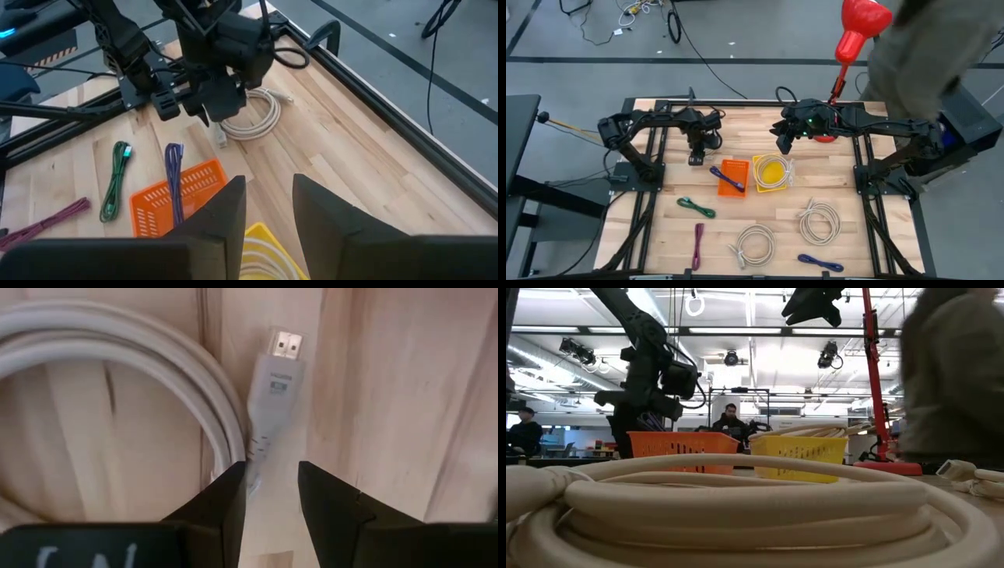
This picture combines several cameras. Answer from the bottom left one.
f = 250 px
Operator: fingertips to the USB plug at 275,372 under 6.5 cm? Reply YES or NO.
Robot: YES
